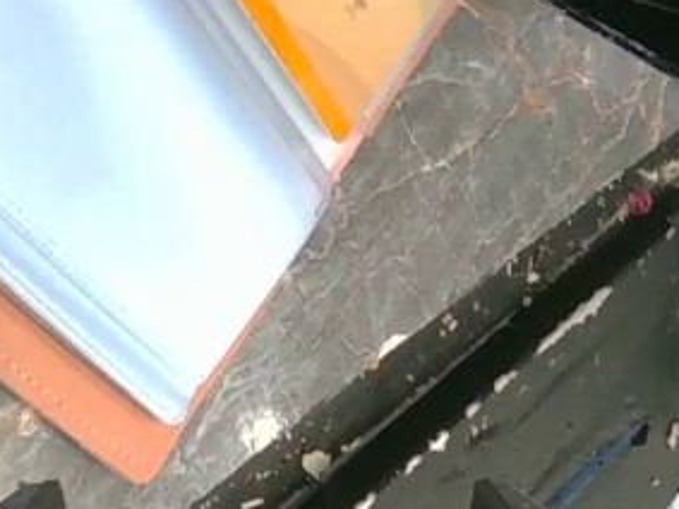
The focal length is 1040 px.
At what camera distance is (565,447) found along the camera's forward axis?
35.5 centimetres

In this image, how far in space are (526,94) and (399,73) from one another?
0.207ft

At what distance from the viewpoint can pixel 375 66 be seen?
0.250 meters

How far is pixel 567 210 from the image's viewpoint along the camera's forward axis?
33.3 cm

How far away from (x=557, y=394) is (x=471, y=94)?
4.40 inches

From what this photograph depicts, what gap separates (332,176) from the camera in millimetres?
246

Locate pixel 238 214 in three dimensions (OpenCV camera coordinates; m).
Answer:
(-0.022, -0.008, 0.223)

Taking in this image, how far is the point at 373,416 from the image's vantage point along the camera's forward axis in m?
0.294

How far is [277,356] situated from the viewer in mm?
251

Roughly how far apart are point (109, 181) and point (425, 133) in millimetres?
105

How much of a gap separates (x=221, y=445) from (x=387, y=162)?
0.273 feet

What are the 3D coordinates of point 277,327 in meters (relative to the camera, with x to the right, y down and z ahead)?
(-0.015, 0.018, 0.249)

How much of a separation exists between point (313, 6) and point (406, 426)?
0.128m

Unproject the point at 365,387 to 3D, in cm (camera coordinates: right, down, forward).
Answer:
(0.7, 3.7, 28.7)

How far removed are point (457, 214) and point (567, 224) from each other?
6.9 centimetres

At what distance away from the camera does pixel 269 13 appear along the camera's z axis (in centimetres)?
22.3

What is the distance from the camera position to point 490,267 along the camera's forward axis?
12.15 inches

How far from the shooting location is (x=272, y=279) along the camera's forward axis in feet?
0.763
